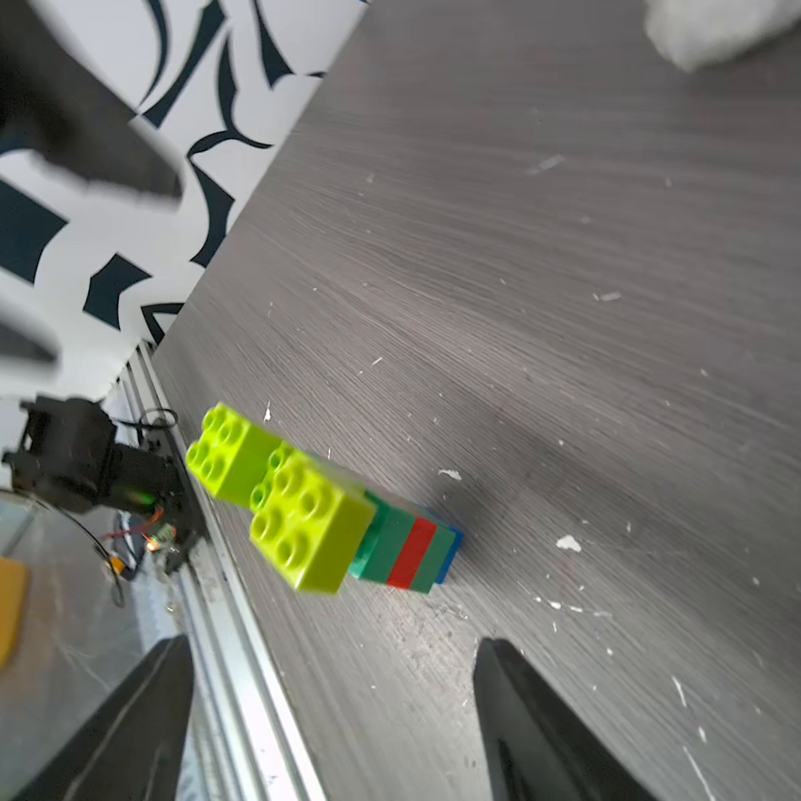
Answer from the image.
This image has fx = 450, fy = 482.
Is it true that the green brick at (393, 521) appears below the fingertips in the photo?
no
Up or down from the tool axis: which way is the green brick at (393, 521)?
down
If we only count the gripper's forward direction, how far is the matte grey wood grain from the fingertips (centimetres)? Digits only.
10.9
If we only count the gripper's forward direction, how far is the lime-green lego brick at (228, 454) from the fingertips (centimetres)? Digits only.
10.1
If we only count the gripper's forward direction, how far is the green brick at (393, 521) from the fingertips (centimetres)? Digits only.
8.5
